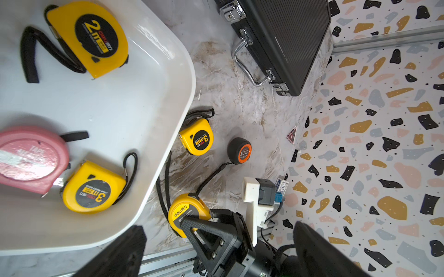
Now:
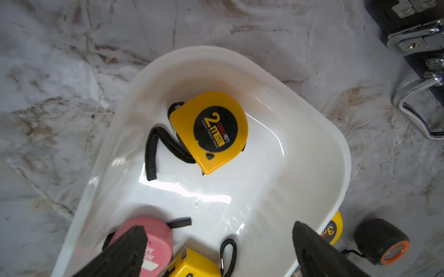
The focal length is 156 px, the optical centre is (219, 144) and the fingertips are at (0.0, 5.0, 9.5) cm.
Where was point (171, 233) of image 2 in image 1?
[66, 146]
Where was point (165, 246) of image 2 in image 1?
[60, 150]
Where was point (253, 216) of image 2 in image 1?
[149, 131]
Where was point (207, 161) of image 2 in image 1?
[93, 64]
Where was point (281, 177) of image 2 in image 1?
[166, 97]
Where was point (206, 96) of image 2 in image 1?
[83, 3]
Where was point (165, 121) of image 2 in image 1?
[40, 23]
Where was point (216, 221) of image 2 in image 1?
[115, 136]
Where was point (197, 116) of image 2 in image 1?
[77, 20]
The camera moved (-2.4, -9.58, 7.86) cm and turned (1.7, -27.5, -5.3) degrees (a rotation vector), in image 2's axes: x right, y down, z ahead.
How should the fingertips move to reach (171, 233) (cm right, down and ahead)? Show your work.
In image 1: (66, 146)
Lens distortion: small
Without the rotation = (66, 146) rotated by (-1.7, 27.5, 5.3) degrees = (172, 142)
Parallax in y = 142 − 233 = -91 px
Pixels from centre = 142 − 144 = -2 px
Depth = (focal length × move down − pixels from centre × move ahead) / parallax = (156 × (-9.58) − (-2) × 7.86) / (-91) = (-1494.48 − (-15.72)) / (-91) = -1478.76 / (-91) = 16.3 cm
Right of the camera ≈ -5.0 cm
Down from the camera ≈ 8.8 cm
From the fingertips = (right, down, depth) − fingertips = (-5.0, 8.8, 16.3) − (0.0, 5.0, 9.5) = (-5.0, 3.8, 6.8) cm
Between the fingers? no
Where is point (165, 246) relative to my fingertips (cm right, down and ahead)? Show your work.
In image 1: (60, 150)
Lens distortion: small
Without the rotation = (60, 150) rotated by (-1.7, 27.5, 5.3) degrees = (168, 145)
Parallax in y = 145 − 246 = -101 px
Pixels from centre = 145 − 144 = 1 px
Depth = (focal length × move down − pixels from centre × move ahead) / parallax = (156 × (-9.58) − 1 × 7.86) / (-101) = (-1494.48 − 7.86) / (-101) = -1502.34 / (-101) = 14.9 cm
Right of the camera ≈ -5.1 cm
Down from the camera ≈ 9.2 cm
From the fingertips = (right, down, depth) − fingertips = (-5.1, 9.2, 14.9) − (0.0, 5.0, 9.5) = (-5.1, 4.2, 5.4) cm
Between the fingers? no
